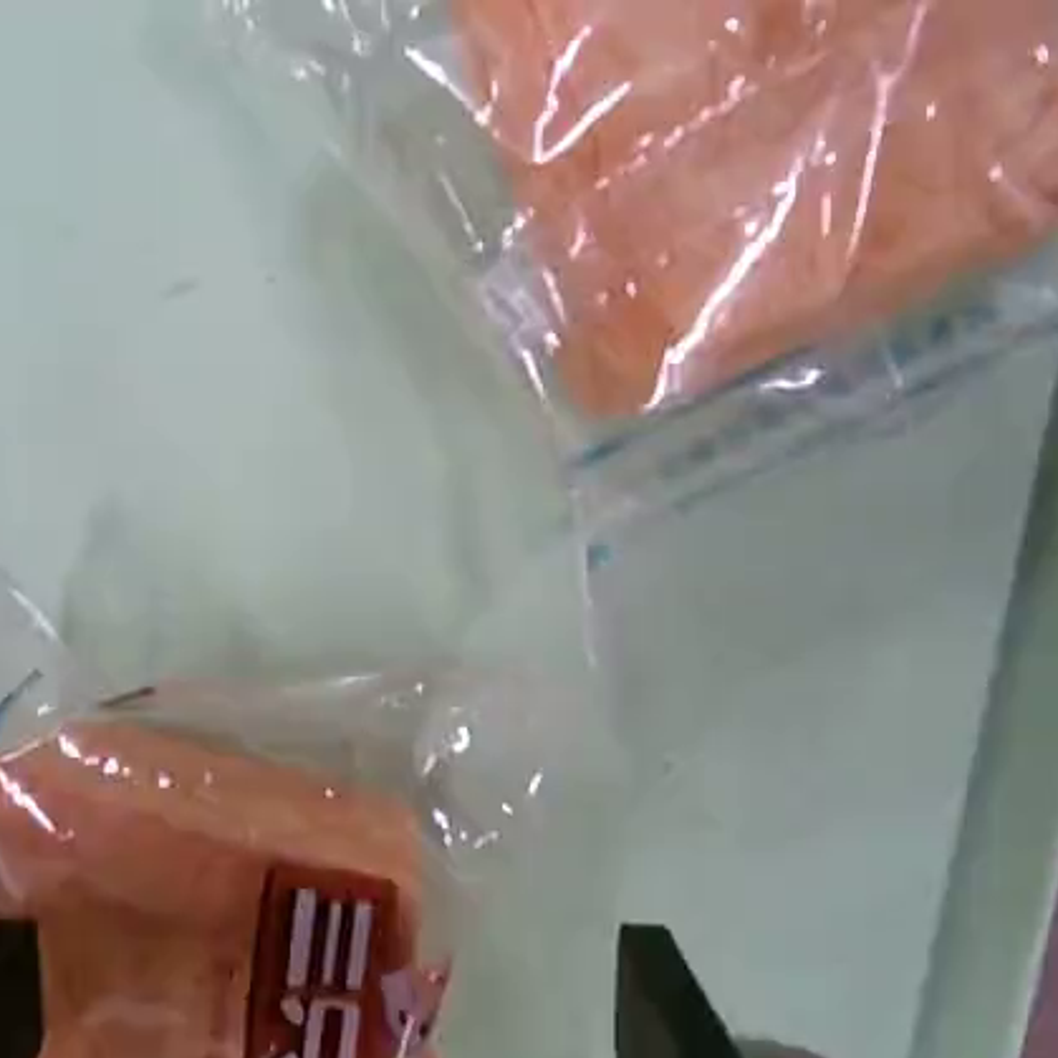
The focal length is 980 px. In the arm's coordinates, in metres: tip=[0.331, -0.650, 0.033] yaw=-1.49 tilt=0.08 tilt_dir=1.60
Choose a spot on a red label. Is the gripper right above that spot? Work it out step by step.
Red label: at (316, 1049)
Spot straight below the gripper: (333, 937)
Offset right in the picture ≈ -0.001 m
Offset up in the picture ≈ -0.008 m
Picture right, in the arm's axes = (cos(yaw), sin(yaw)) = (cos(-1.49), sin(-1.49)) = (0.081, -0.997)
Picture up, in the arm's axes = (-sin(yaw), cos(yaw)) = (0.997, 0.081)
Move = offset right * picture right + offset up * picture up = -0.001 * (0.081, -0.997) + (-0.008) * (0.997, 0.081) = (-0.008, 0.000) m
Target = tip + move = (0.331, -0.650) + (-0.008, 0.000) = (0.323, -0.650) m
Distance to move = sqrt((-0.008)^2 + 0.000^2) = 0.008 m
Lined up (within 0.02 m)? 0.008 < 0.02, so yes
